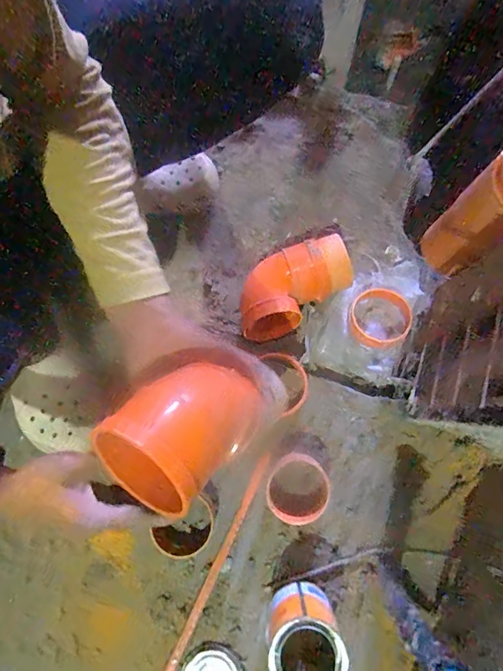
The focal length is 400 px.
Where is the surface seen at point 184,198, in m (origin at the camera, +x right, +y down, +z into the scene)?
(-0.108, -0.220, 0.641)

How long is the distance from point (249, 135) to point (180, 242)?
8.99 inches

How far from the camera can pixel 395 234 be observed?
0.680 m

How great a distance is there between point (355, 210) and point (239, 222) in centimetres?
19.4

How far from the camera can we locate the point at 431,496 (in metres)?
0.546

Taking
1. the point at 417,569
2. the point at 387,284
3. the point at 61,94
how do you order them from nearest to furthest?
the point at 61,94, the point at 417,569, the point at 387,284

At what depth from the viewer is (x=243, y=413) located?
0.387m

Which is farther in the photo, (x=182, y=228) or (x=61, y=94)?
(x=182, y=228)

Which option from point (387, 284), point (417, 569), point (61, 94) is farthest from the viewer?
point (387, 284)

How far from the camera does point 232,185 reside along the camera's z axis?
2.241ft

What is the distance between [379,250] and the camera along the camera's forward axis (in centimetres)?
66.3

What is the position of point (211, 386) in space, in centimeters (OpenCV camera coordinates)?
(-3.8, 4.8, 37.8)

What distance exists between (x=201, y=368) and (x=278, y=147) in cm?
48.7

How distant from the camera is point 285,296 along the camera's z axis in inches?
21.86

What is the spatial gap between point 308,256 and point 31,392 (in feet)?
1.390

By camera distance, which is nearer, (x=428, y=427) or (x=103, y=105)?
(x=103, y=105)

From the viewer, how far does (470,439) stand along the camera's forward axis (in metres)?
0.513

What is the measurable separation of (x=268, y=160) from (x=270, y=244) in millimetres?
155

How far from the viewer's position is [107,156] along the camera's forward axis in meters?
0.342

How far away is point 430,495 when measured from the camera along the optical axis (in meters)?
0.546

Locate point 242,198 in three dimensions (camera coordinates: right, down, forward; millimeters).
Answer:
(-15, -233, 679)

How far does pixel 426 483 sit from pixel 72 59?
613mm

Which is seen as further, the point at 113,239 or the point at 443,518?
the point at 443,518
